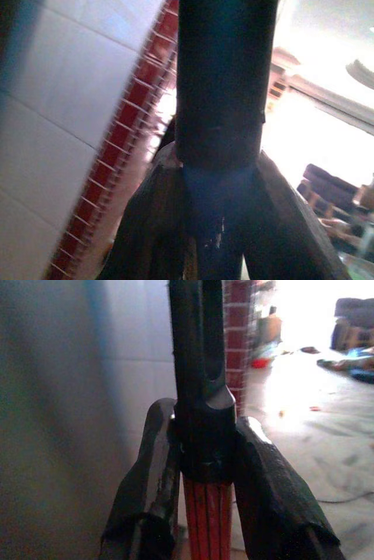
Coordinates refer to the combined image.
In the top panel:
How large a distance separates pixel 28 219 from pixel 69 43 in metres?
0.459

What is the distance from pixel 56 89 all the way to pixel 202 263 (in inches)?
24.39

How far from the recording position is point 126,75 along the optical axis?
52.2cm

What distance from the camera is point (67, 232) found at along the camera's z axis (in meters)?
0.577

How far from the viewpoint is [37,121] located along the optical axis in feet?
1.965

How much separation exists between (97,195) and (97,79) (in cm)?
26.8

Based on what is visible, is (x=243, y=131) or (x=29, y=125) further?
(x=29, y=125)

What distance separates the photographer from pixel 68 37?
0.559 meters

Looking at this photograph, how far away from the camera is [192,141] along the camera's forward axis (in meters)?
0.066

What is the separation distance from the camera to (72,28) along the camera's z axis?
0.555 m

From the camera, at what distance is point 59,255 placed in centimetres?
58.3

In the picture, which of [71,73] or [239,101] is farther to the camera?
[71,73]

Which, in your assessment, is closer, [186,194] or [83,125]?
[186,194]

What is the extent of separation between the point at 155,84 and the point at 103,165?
22.1cm

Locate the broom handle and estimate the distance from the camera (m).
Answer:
[219, 116], 0.062 m

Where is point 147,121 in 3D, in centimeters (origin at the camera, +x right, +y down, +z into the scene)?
(-8.8, -3.3, 52.4)

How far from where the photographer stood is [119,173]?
0.538 m

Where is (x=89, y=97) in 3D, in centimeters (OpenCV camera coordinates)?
(-22.6, -9.1, 55.4)
